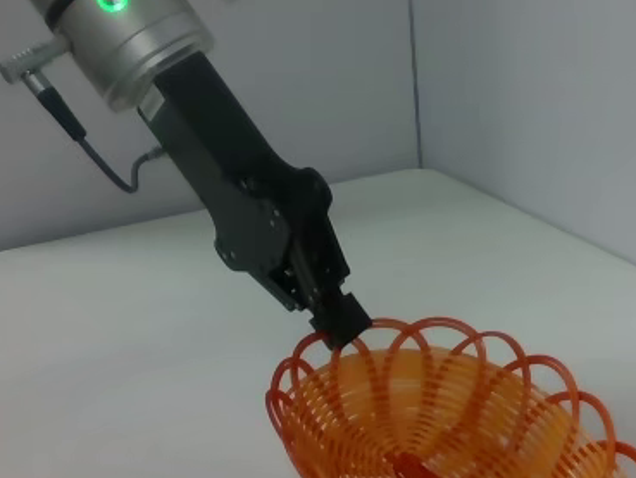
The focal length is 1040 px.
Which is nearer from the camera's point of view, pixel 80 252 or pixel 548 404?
pixel 548 404

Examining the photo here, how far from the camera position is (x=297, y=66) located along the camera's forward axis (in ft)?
2.978

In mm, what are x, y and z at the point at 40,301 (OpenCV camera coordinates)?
(-195, 43, 744)

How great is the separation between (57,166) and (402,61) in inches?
12.49

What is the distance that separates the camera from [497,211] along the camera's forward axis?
83.4 centimetres

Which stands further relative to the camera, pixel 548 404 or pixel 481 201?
pixel 481 201

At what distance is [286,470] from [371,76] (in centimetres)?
50.2

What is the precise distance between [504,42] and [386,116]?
17.8cm

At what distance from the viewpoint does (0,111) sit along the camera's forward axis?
833mm

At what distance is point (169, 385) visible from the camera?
1.985ft

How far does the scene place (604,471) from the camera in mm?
428

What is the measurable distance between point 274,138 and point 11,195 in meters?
0.227

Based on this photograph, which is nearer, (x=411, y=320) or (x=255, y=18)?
(x=411, y=320)

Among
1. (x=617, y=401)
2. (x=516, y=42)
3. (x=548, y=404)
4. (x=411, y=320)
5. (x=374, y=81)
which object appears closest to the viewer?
(x=548, y=404)

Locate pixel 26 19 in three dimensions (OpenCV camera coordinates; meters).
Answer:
(-0.226, -0.171, 0.817)

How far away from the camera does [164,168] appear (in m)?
0.895

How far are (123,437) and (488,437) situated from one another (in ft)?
0.648

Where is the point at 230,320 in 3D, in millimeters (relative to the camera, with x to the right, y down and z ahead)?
(-57, 53, 681)

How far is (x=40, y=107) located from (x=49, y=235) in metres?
0.108

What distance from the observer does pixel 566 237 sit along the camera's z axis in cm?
76.6

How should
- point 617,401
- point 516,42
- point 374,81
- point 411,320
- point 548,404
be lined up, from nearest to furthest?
1. point 548,404
2. point 617,401
3. point 411,320
4. point 516,42
5. point 374,81

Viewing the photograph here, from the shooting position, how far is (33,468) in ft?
1.755

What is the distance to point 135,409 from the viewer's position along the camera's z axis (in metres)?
0.582
